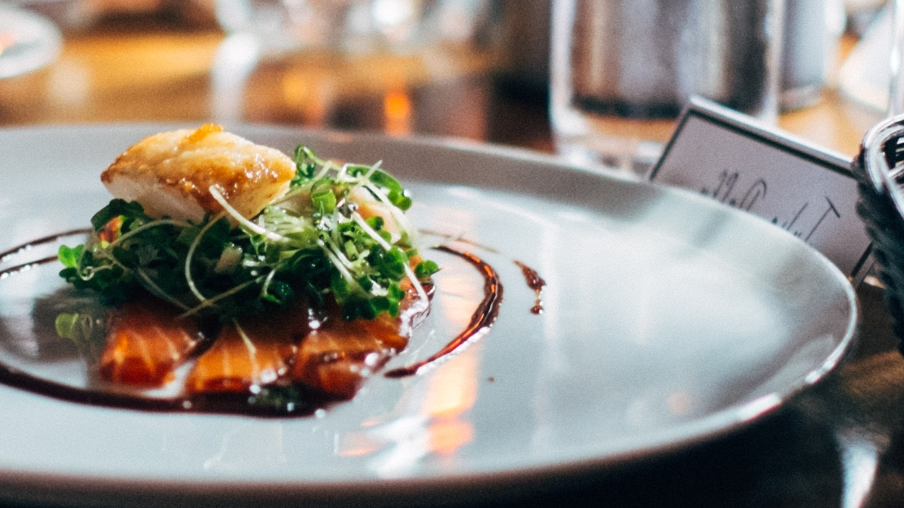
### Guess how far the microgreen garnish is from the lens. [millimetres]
336 millimetres

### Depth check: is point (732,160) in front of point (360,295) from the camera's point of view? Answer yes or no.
no

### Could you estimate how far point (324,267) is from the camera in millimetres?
333 millimetres

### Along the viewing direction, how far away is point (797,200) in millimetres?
362 millimetres

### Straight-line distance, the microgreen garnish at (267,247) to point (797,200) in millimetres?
133 millimetres

